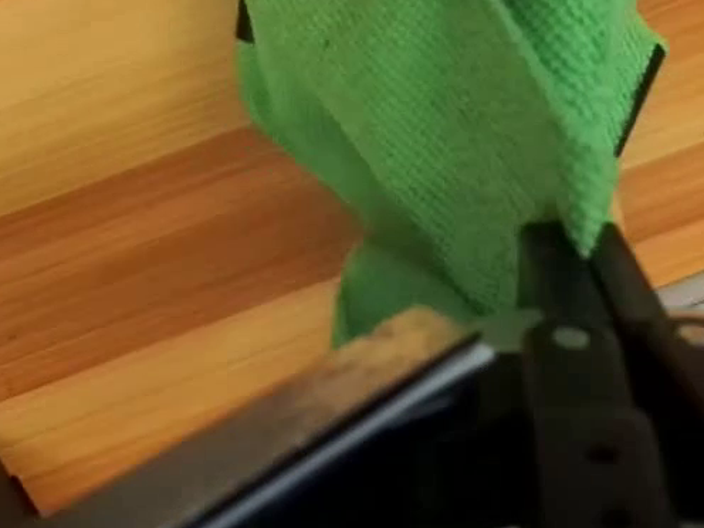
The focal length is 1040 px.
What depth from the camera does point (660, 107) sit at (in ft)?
1.040

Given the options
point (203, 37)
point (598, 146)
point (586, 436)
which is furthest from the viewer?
point (203, 37)

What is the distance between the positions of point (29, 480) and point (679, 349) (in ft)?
0.930

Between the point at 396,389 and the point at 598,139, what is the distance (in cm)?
6.5

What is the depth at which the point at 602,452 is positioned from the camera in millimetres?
102

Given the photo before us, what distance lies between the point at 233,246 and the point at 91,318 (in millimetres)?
51

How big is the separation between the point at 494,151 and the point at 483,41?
1.8 centimetres

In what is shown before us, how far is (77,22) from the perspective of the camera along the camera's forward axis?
0.290 m

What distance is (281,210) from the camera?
0.324 m

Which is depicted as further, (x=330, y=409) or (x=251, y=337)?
(x=251, y=337)

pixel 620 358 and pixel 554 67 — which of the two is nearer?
pixel 620 358

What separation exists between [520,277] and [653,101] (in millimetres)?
176

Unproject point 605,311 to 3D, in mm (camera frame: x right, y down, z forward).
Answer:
(34, 6, 139)

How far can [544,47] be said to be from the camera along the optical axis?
15.9 cm

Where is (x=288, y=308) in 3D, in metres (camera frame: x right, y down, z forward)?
(-0.020, 0.014, 0.341)

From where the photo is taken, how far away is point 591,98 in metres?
0.157

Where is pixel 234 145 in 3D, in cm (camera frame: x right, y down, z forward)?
(-3.5, -3.6, 31.3)

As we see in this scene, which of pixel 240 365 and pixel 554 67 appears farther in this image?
pixel 240 365

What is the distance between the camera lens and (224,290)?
33.6 centimetres

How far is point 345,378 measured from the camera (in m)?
0.115

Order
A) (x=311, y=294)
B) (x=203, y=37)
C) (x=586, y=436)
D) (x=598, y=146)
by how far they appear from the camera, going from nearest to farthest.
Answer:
(x=586, y=436), (x=598, y=146), (x=203, y=37), (x=311, y=294)

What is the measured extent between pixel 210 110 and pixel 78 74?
3.8 centimetres

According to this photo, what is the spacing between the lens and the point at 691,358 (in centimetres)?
12.6
